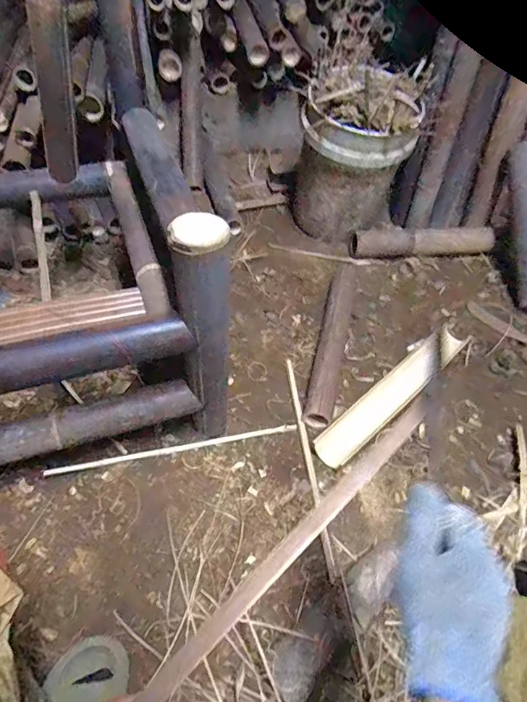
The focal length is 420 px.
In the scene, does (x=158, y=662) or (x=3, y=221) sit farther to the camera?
(x=3, y=221)

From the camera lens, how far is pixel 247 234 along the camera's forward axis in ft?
4.141

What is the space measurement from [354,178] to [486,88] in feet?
1.290

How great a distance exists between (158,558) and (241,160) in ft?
4.289

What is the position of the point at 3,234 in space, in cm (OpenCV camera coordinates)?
(-72.5, -32.4, 116.3)

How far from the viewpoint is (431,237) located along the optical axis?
50.06 inches

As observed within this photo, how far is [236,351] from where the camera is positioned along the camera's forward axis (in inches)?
41.15

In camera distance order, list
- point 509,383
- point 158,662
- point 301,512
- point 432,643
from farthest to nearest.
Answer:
point 509,383
point 301,512
point 158,662
point 432,643

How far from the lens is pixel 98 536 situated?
0.716 m

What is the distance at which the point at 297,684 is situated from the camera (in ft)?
1.821

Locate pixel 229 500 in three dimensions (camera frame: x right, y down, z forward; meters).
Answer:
(-0.061, 0.273, 0.762)

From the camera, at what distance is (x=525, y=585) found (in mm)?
660

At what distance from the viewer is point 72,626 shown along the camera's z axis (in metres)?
0.624

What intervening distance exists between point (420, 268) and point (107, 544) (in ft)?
3.500

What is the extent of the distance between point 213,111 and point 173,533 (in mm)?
1378

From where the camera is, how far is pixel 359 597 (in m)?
0.623

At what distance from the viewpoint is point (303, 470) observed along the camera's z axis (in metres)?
0.814

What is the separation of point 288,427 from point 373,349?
1.065 ft

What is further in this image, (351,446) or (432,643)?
(351,446)

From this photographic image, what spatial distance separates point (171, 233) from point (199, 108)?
1.162 m

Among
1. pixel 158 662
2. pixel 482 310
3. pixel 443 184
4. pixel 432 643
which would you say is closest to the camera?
pixel 432 643

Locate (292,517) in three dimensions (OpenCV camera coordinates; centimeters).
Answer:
(5.2, 30.2, 75.7)

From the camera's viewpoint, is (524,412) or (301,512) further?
(524,412)
